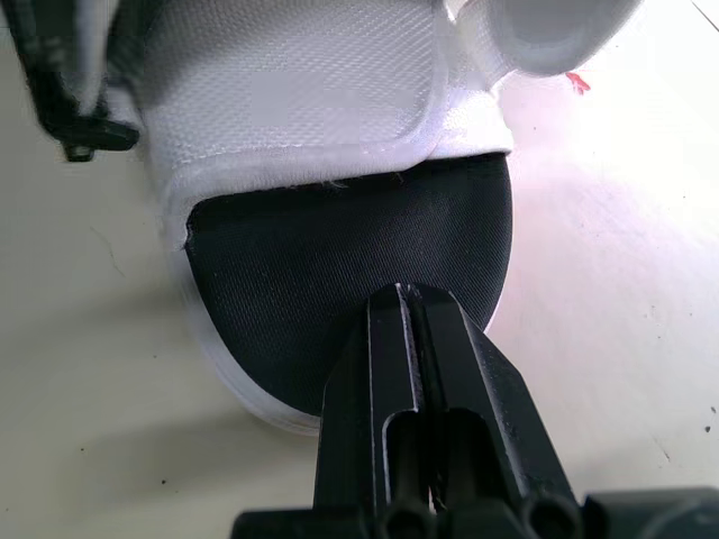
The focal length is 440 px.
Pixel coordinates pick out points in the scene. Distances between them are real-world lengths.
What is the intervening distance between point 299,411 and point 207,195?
0.158ft

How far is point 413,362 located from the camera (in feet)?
0.226

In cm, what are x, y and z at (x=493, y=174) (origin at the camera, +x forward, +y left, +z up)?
(12.0, -3.6, 2.7)

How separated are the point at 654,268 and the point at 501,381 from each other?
114 millimetres

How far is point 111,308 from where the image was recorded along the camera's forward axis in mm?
105

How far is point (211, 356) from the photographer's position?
3.71 inches

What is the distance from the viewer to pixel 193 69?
0.087m

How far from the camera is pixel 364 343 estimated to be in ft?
0.240

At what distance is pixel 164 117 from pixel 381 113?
4.5 centimetres

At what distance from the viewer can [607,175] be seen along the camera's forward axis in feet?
0.526

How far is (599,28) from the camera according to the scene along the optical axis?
9.7 centimetres

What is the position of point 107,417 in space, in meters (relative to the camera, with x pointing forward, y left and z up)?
(0.098, 0.057, -0.033)

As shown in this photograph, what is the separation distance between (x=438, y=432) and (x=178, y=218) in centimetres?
6.3

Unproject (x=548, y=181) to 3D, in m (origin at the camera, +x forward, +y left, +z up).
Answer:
(0.152, -0.065, 0.032)

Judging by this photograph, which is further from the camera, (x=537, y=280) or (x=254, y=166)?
(x=537, y=280)

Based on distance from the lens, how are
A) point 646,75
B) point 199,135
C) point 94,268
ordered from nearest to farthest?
point 199,135 < point 94,268 < point 646,75

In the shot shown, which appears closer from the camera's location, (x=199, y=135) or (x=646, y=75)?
(x=199, y=135)

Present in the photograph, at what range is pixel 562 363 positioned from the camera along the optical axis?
0.125m

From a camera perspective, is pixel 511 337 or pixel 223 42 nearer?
pixel 223 42

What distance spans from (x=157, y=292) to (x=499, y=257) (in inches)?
3.40

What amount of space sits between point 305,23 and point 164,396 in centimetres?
9.1

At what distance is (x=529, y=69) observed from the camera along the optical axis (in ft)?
0.354

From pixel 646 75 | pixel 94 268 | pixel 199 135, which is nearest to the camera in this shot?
pixel 199 135
